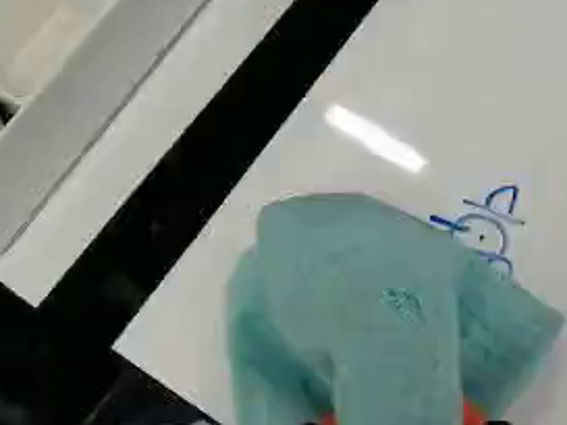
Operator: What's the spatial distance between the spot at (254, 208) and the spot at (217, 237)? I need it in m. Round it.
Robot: 0.02
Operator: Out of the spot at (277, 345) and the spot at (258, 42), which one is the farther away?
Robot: spot at (258, 42)
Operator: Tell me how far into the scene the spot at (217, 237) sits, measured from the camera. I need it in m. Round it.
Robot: 0.24
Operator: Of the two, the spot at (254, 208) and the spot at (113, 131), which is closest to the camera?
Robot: spot at (254, 208)
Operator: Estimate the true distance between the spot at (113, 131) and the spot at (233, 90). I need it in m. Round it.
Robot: 0.08
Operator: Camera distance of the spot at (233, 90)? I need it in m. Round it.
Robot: 0.35
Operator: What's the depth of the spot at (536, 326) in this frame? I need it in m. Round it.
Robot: 0.17
